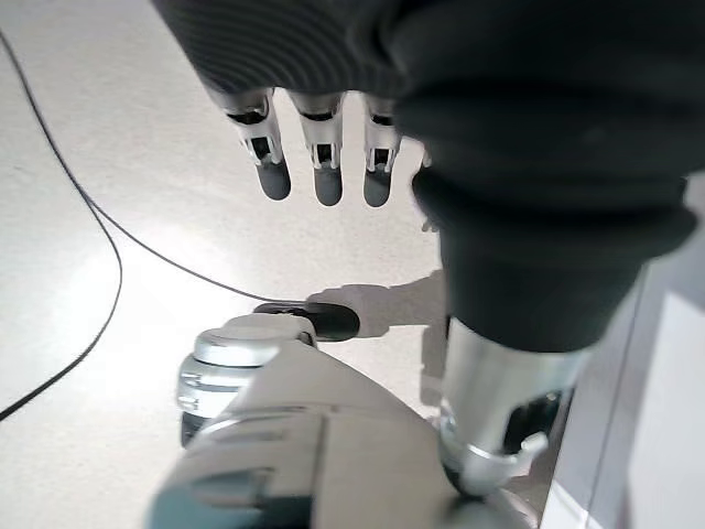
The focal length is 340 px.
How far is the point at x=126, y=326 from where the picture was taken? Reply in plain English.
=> In this image, the depth of the point at x=126, y=326 is roughly 0.62m.
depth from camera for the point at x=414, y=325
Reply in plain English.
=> The range from the camera to the point at x=414, y=325 is 0.70m.
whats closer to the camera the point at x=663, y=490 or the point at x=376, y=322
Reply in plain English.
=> Between the point at x=663, y=490 and the point at x=376, y=322, the one closer to the camera is the point at x=663, y=490.
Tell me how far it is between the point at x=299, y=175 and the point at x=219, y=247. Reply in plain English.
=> The distance from the point at x=299, y=175 to the point at x=219, y=247 is 0.22m.
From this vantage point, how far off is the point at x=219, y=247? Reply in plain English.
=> The point at x=219, y=247 lies at roughly 0.66m from the camera.
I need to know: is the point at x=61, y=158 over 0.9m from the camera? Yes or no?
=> No.
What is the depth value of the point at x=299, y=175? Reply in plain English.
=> From the viewpoint of this photo, the point at x=299, y=175 is 0.69m away.
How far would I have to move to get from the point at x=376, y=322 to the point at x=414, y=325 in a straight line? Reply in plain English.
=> The point at x=414, y=325 lies at a distance from the point at x=376, y=322 of about 0.08m.
